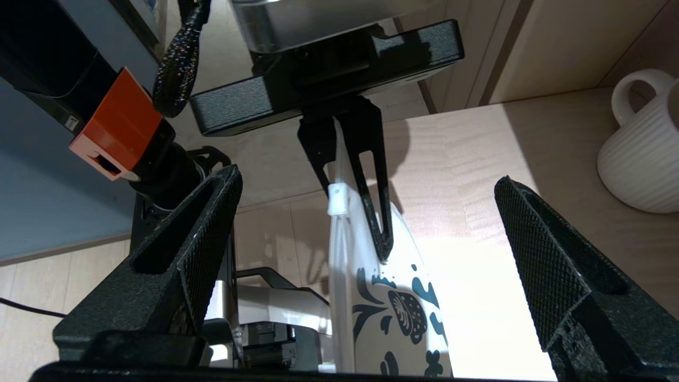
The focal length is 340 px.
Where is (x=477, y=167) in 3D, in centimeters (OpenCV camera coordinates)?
(14.5, -2.6, 36.3)

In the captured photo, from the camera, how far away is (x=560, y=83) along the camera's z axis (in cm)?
37.5

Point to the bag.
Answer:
(382,307)

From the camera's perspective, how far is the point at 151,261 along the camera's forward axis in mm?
78

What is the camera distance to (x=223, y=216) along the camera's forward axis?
0.100m

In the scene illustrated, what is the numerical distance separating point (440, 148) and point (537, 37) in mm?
135

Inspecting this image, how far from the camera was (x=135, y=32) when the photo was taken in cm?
140.3

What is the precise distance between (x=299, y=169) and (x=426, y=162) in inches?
37.37

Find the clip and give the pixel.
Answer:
[337, 199]

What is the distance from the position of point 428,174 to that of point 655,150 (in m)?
0.188

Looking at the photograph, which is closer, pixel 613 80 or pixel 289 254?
pixel 613 80

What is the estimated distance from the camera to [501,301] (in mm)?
305

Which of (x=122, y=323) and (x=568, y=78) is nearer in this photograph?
(x=122, y=323)

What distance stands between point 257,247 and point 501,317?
3.191ft

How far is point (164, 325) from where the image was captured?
0.068 metres

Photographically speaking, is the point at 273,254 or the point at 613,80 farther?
the point at 273,254

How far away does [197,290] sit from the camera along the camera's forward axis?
0.083 m

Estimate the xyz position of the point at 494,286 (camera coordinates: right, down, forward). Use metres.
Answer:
(0.140, 0.087, 0.311)

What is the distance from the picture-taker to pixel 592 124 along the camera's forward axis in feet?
1.212
